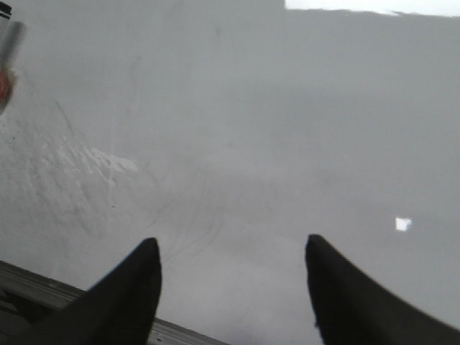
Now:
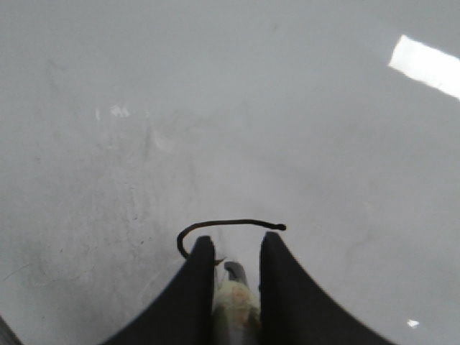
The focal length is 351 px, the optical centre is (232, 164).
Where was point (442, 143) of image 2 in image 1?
out of view
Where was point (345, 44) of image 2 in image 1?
out of view
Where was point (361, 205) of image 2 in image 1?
[127, 43]
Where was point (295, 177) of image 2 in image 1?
[85, 46]
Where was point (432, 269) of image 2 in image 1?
[177, 60]
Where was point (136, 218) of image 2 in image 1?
[2, 127]
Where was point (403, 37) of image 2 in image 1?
out of view
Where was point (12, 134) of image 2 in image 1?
out of view
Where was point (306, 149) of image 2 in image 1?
[84, 25]
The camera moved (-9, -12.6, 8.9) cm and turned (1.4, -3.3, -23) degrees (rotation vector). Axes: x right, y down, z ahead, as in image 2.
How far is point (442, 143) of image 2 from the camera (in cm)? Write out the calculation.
Same point in image 1: out of view, so can't triangulate
Depth by eye ≈ 17.5 cm
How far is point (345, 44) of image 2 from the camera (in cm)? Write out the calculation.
Same point in image 1: out of view, so can't triangulate
Depth by eye ≈ 19.4 cm
